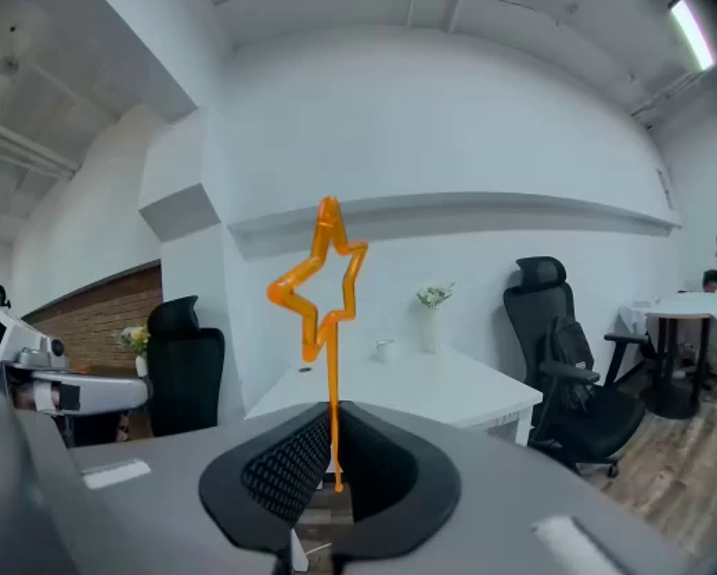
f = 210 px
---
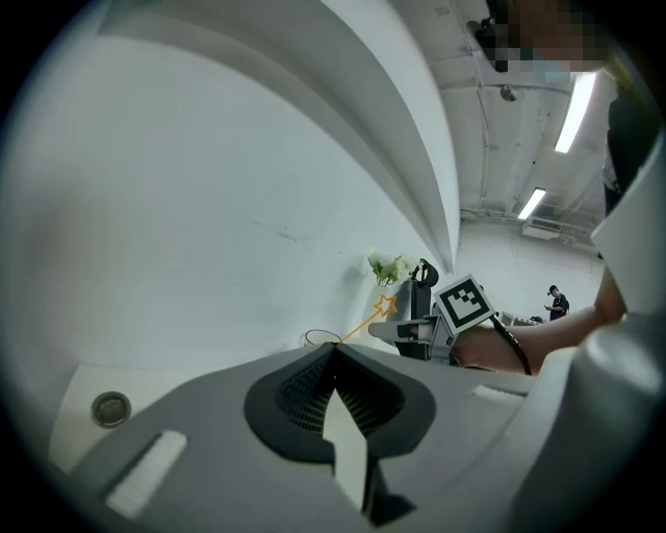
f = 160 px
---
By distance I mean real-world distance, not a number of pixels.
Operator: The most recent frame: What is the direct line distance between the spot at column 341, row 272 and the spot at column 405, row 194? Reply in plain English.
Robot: The Euclidean distance from the spot at column 341, row 272 to the spot at column 405, row 194 measures 59.5 cm.
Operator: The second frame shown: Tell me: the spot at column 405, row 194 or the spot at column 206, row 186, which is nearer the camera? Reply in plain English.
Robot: Comparing the spot at column 405, row 194 and the spot at column 206, row 186, the smaller distance from the camera belongs to the spot at column 206, row 186.
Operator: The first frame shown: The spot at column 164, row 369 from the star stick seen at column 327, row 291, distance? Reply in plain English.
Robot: From the spot at column 164, row 369 to the star stick seen at column 327, row 291 it is 85.5 cm.
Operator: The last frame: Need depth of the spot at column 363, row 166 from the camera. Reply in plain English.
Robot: Measured from the camera, the spot at column 363, row 166 is 45.8 cm away.
